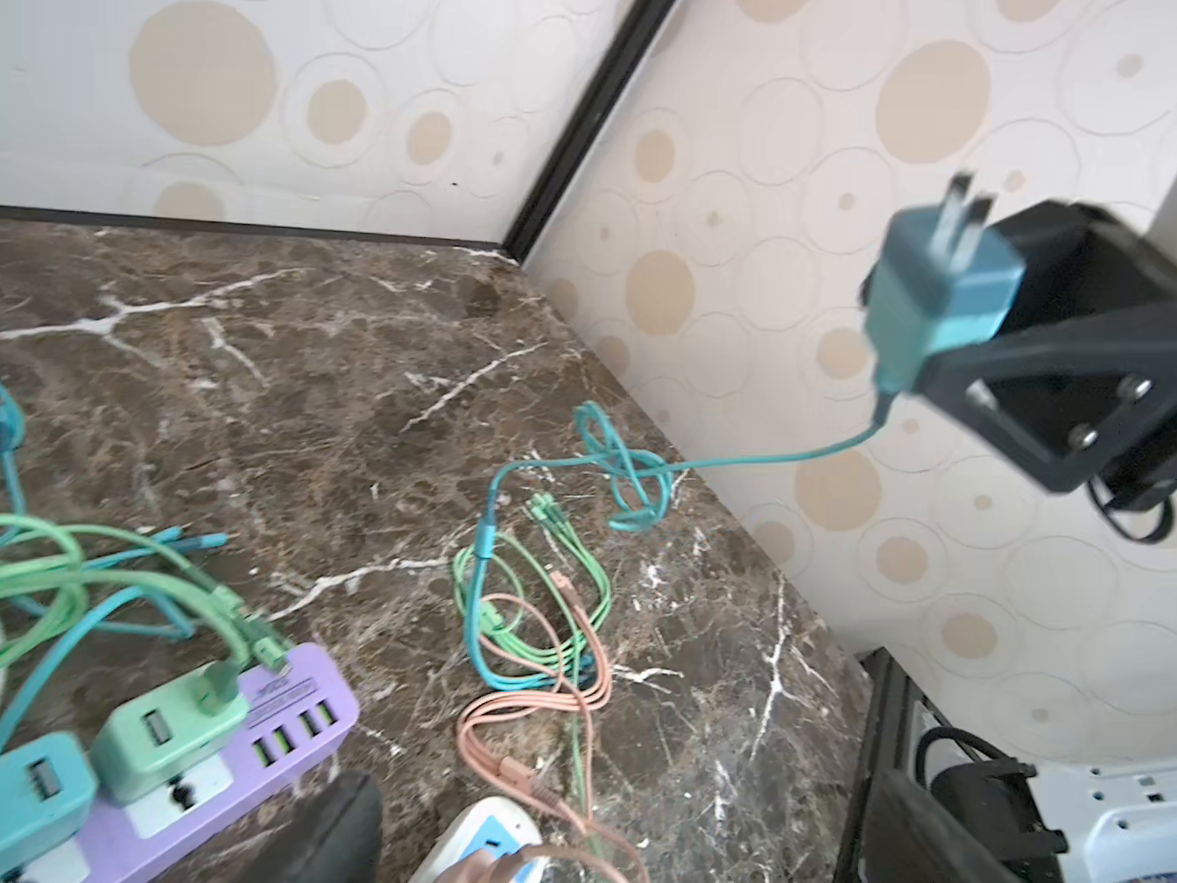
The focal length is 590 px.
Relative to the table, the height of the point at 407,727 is 0 millimetres.
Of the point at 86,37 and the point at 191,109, the point at 191,109 is lower.
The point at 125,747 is 75 millimetres above the table.
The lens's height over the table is 339 millimetres.
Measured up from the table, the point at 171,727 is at 76 millimetres.
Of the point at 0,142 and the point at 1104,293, the point at 0,142 is lower.
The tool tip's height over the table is 257 millimetres.
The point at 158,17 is 123 millimetres above the table.
